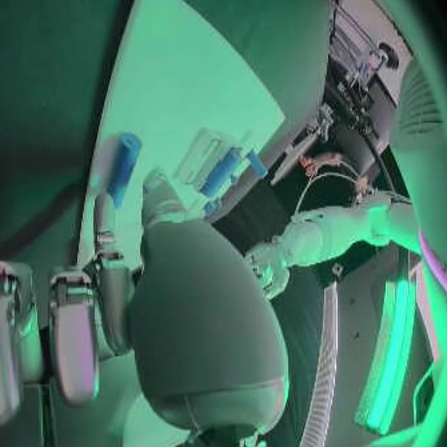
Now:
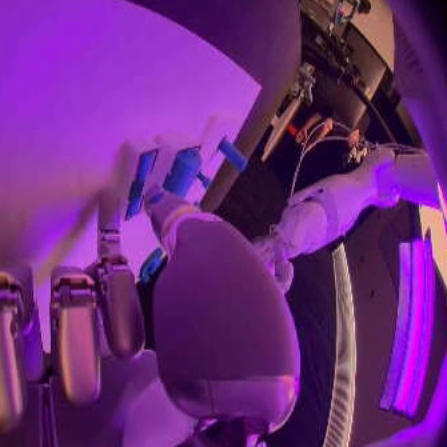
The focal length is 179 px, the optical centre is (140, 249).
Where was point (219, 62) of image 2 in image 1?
[264, 93]
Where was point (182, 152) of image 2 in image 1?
[232, 149]
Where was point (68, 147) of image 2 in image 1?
[182, 114]
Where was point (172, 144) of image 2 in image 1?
[229, 139]
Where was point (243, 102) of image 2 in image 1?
[271, 124]
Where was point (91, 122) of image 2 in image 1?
[197, 105]
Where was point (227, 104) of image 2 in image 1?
[260, 123]
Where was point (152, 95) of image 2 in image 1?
[226, 103]
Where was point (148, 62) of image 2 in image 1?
[232, 83]
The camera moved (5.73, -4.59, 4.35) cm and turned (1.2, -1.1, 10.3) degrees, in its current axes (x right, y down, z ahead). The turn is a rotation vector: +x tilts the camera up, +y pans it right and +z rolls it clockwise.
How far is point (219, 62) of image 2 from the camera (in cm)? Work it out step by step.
In image 1: (264, 93)
Lens distortion: too large to triangulate
Estimated depth ~ 11.4 cm
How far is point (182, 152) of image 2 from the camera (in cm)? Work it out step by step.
In image 1: (232, 149)
Lens distortion: too large to triangulate
Estimated depth ~ 13.2 cm
